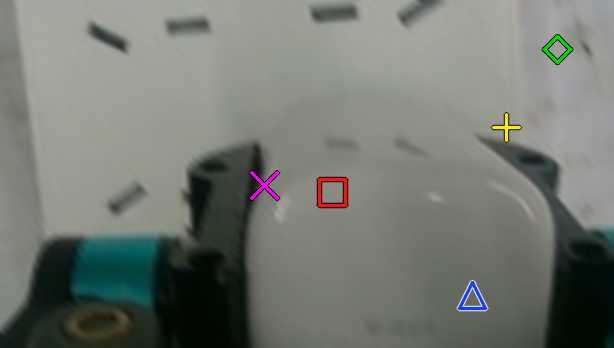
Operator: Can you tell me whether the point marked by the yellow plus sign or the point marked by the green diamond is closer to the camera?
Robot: the point marked by the yellow plus sign
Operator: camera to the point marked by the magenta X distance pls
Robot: 8.3 centimeters
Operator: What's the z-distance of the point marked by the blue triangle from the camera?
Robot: 8.1 centimeters
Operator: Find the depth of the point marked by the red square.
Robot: 7.9 centimeters
